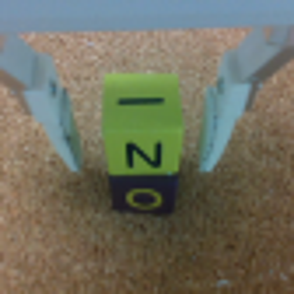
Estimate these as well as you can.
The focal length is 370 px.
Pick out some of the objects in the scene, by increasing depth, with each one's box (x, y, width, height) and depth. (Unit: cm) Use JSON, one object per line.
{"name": "green letter block", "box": [102, 74, 80, 101], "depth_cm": 15.4}
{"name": "dark purple block", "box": [108, 175, 70, 39], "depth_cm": 19.1}

